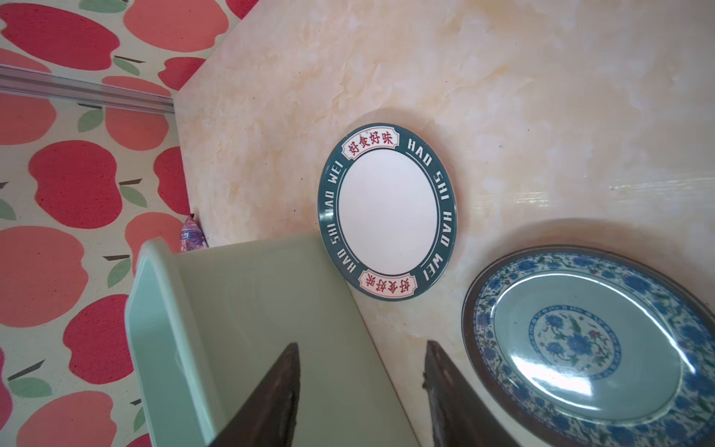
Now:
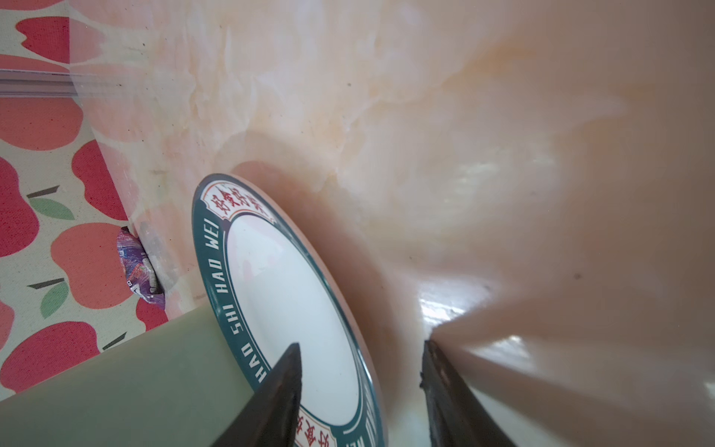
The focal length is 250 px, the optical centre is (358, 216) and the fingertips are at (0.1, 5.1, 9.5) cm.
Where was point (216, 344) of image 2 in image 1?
[311, 254]
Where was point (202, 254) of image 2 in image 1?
[323, 188]
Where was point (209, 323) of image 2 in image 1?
[309, 240]
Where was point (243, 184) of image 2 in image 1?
[388, 125]
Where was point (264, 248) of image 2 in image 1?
[377, 170]
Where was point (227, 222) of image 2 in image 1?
[352, 160]
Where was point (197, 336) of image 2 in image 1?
[289, 250]
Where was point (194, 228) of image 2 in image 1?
[323, 169]
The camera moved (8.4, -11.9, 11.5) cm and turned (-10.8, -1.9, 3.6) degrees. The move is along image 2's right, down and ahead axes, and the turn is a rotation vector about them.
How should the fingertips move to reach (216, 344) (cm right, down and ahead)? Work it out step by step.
Match in image 1: (311, 254)
Lens distortion: small
Without the rotation = (311, 254) rotated by (10.8, 1.9, -3.6) degrees = (321, 209)
Disparity in y = 209 - 344 = -135 px
Pixels from centre = 209 - 216 = -7 px
Depth = (focal length * move down - pixels from centre * move ahead) / disparity = (250 * (-11.9) - (-7) * 11.5) / (-135) = (-2975 - (-80.5)) / (-135) = -2894.5 / (-135) = 21.4 cm
Right of the camera ≈ -12.1 cm
Down from the camera ≈ 10.3 cm
Offset = (right, down, depth) - fingertips = (-12.1, 10.3, 21.4) - (0.1, 5.1, 9.5) = (-12.2, 5.2, 11.9) cm
Between the fingers? no
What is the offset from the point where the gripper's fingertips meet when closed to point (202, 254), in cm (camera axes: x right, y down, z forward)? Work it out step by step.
Match in image 1: (323, 188)
Lens distortion: small
Without the rotation = (323, 188) rotated by (10.8, 1.9, -3.6) degrees = (327, 141)
Disparity in x = 327 - 202 = 125 px
Pixels from centre = 327 - 358 = -31 px
Depth = (focal length * move right - pixels from centre * move ahead) / disparity = (250 * 8.4 - (-31) * 11.5) / 125 = (2100 - (-356.5)) / 125 = 2456.5 / 125 = 19.7 cm
Right of the camera ≈ -12.3 cm
Down from the camera ≈ 2.8 cm
Offset = (right, down, depth) - fingertips = (-12.3, 2.8, 19.7) - (0.1, 5.1, 9.5) = (-12.4, -2.3, 10.2) cm
Between the fingers? no
